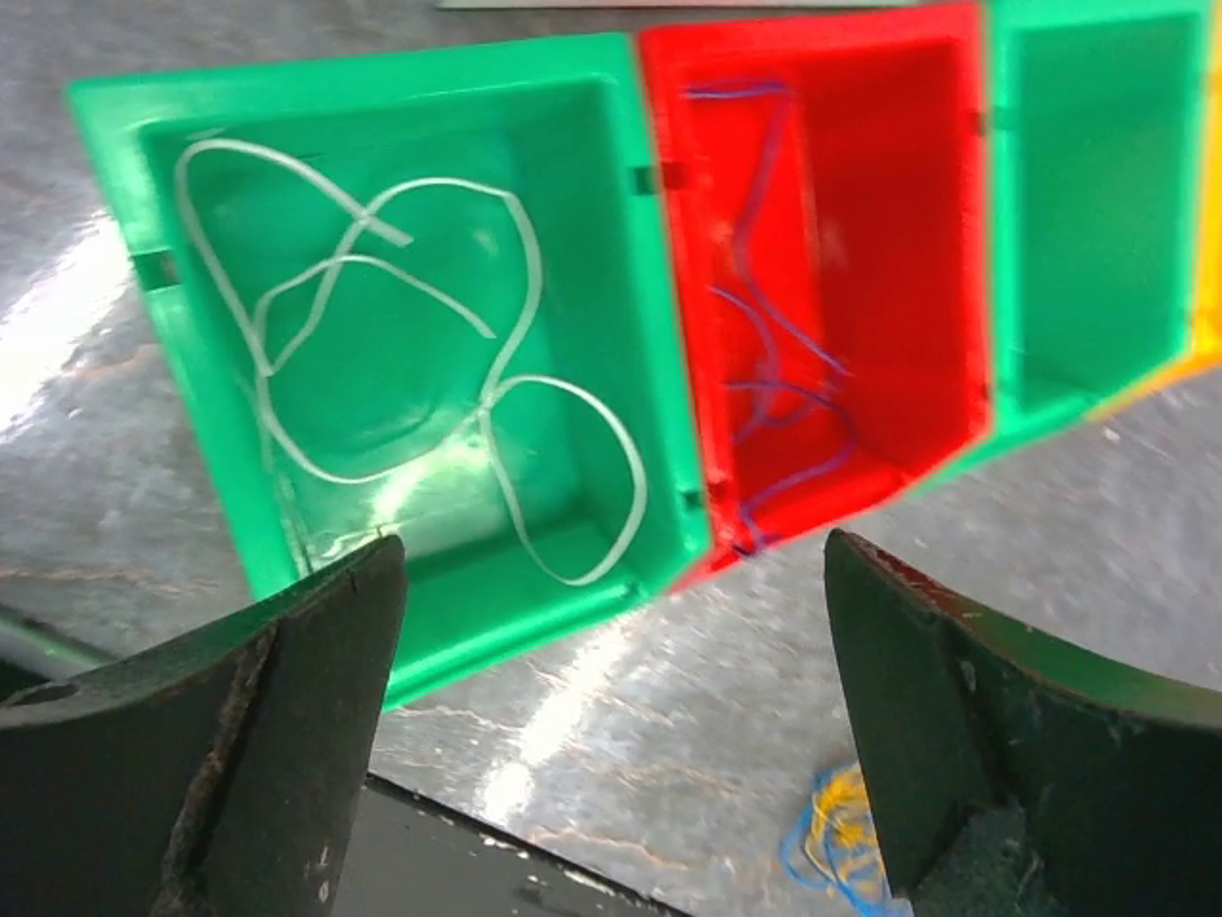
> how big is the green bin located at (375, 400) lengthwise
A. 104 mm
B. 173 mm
B.
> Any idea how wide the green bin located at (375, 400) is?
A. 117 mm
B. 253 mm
A.
